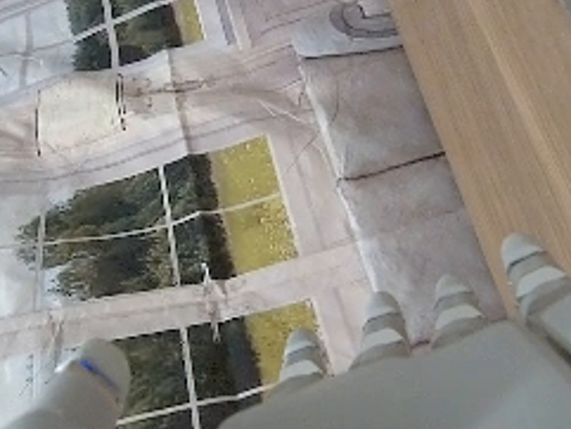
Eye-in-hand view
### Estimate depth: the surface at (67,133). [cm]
65.1 cm

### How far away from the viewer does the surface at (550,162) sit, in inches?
14.0 in

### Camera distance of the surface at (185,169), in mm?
601 mm

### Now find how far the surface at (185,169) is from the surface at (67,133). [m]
0.166 m

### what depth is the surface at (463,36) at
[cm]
45.8 cm

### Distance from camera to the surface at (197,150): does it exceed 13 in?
yes

